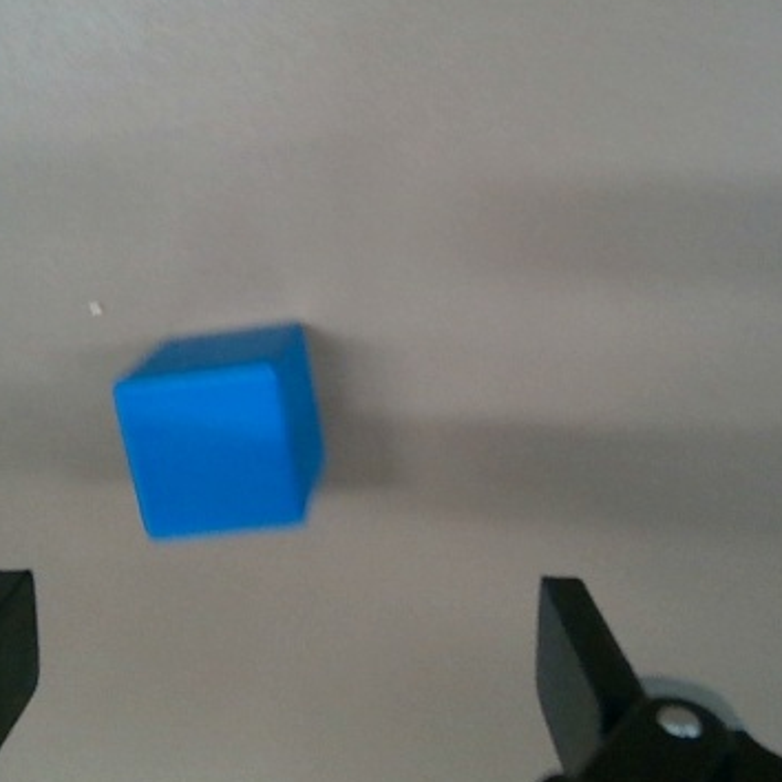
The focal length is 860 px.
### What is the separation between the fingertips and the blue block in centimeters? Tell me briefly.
My estimate: 8.5 cm.

